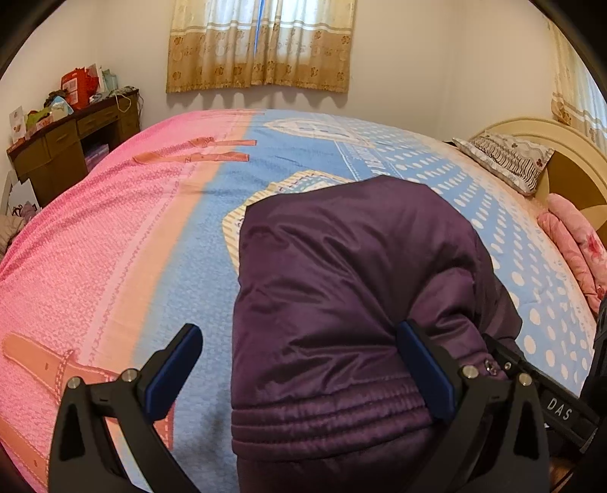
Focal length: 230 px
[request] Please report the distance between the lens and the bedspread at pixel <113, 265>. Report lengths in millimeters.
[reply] 193 mm.
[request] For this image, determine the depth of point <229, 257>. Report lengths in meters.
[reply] 0.224 m.
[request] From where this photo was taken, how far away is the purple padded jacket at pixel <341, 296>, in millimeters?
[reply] 115 mm.
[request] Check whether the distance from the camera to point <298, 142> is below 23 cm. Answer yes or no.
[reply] No.
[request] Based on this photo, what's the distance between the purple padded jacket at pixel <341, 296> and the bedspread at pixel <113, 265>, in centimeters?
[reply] 23.3 cm.
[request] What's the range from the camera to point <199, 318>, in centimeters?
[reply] 16.8 cm.
